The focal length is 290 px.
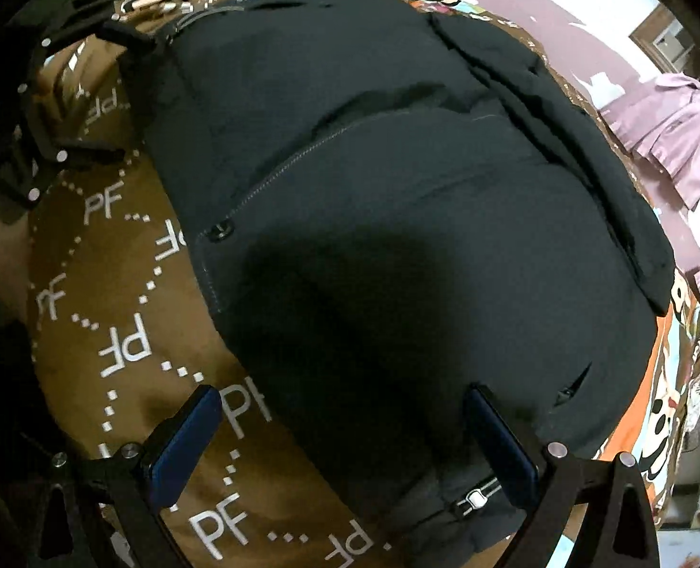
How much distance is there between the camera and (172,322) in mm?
131

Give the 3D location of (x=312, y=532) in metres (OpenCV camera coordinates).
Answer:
(-0.019, 0.126, 0.109)

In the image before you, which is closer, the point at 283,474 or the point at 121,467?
the point at 121,467

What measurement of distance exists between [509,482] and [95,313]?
0.197 metres

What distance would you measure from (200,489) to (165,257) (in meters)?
0.125

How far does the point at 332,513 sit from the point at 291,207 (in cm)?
15.9

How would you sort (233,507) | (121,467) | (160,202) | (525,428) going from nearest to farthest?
(121,467) < (525,428) < (233,507) < (160,202)

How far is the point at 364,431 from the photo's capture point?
0.396ft

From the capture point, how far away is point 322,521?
0.372 feet

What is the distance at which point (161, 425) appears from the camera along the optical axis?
0.073 meters

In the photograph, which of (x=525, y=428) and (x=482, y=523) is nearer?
(x=525, y=428)

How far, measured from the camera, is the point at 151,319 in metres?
0.126

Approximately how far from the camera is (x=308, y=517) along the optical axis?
0.367 feet

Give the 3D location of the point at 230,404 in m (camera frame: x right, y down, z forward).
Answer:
(-0.058, 0.058, 0.124)

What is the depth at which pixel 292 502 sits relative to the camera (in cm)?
11.3

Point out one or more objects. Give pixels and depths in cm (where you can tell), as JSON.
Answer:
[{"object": "cartoon-print sheet", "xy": [667, 401]}, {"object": "small white toggle", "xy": [474, 497], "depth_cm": 11.7}]

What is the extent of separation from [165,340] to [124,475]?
0.088 meters

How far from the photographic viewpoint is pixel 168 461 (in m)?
0.061
